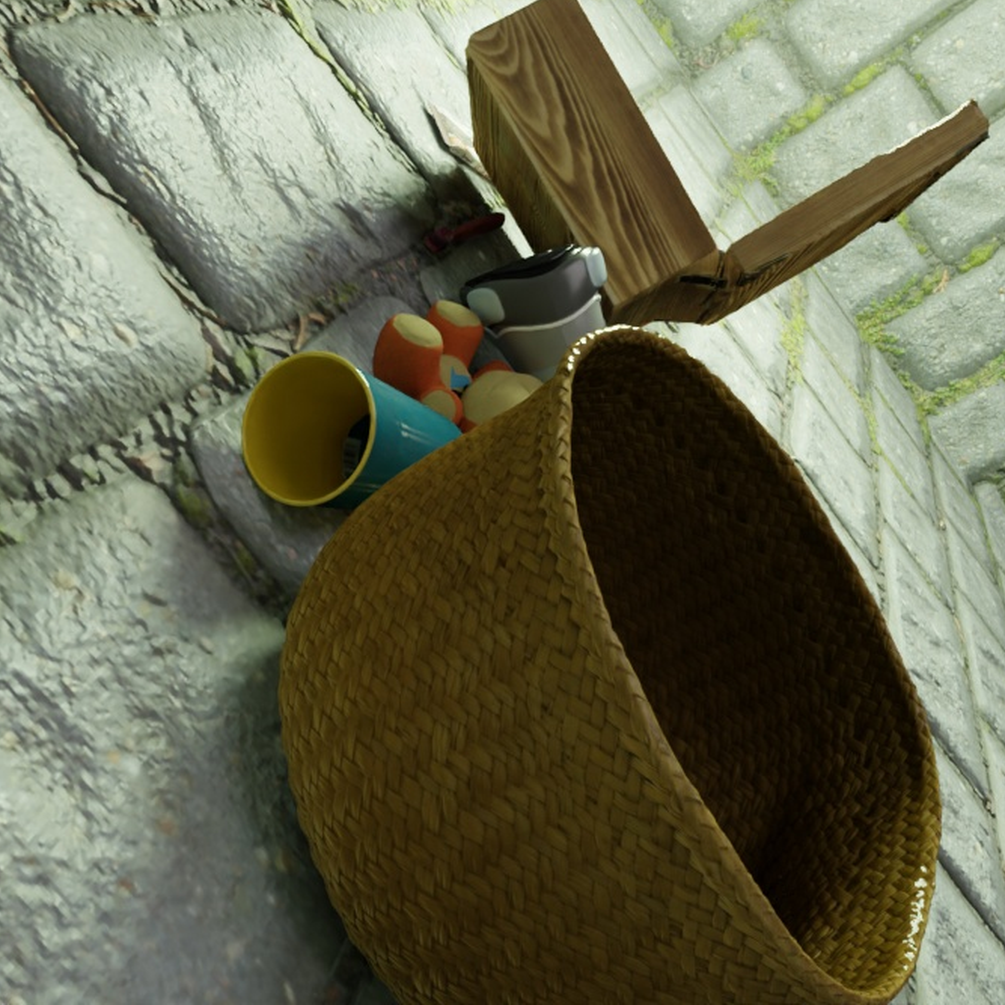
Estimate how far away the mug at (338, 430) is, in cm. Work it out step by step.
Edges: (242, 430), (460, 430)
Physical span across the line of sight ~ 11.7 cm
Apparent span = 460 - 242 = 218 px
Focal length ~ 1380 px
Depth = focal length * physical span / apparent span = 1380 * 11.7 / 218 = 74.1 cm
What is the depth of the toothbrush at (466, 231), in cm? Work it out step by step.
Edges: (425, 248), (503, 213)
Physical span across the line of sight ~ 7.1 cm
Apparent span = sqrt((503 - 425)**2 + (248 - 213)**2) = 85 px
Depth = focal length * physical span / apparent span = 1380 * 7.1 / 85 = 115.3 cm
